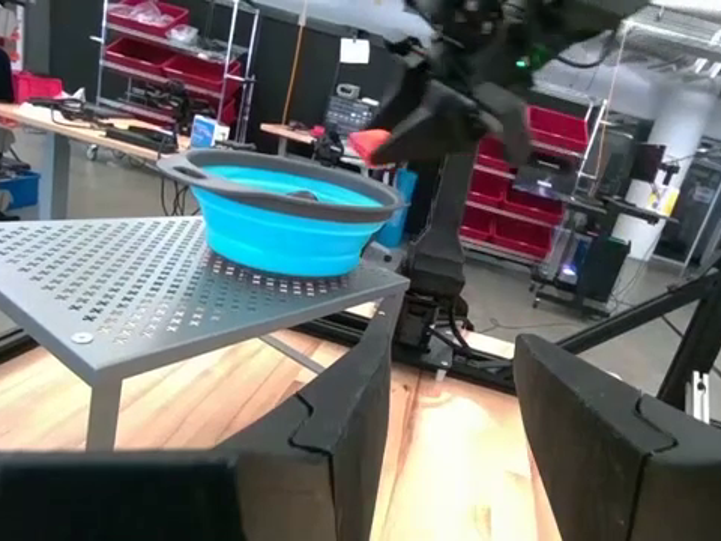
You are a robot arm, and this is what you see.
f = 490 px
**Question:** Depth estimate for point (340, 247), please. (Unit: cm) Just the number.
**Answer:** 41.7

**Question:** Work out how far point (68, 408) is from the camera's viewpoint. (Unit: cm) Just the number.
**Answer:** 45.5

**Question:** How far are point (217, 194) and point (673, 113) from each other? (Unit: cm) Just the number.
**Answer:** 508.5

